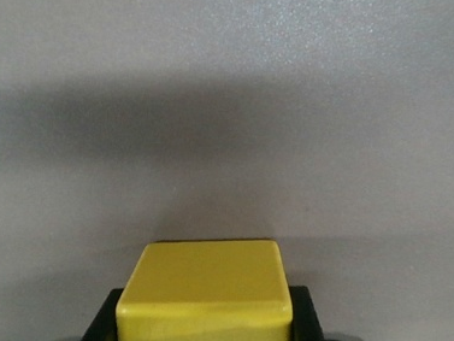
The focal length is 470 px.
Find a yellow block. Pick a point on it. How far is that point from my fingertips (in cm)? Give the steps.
Where the fingertips would meet: pixel (209, 310), depth ≈ 16.4 cm
Yellow block: pixel (204, 307), depth ≈ 12.7 cm
Ahead = object depth - fingertip depth = 12.7 - 16.4 = -3.7 cm
Right of the fingertips ≈ 0.1 cm
Down from the fingertips ≈ -1.4 cm
Straight-line distance = √(ahead² + right² + down²) = √((-3.7)² + 0.1² + (-1.4)²) = 4.0 cm
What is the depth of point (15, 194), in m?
0.16
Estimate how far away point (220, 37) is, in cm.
15.6
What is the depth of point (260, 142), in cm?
16.2
